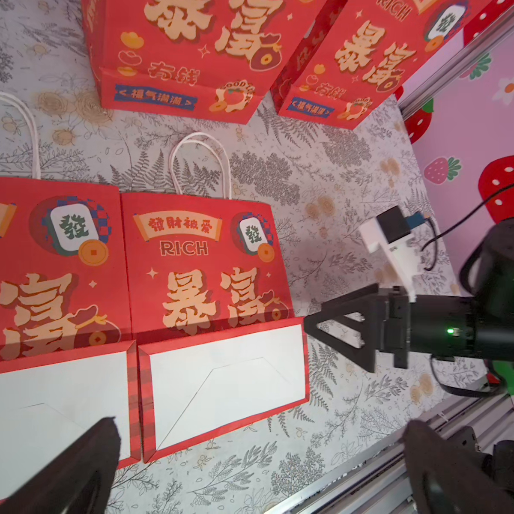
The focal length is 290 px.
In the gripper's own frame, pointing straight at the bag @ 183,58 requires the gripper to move up.
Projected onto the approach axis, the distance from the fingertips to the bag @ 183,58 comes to 32 centimetres.
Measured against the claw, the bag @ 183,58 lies left.
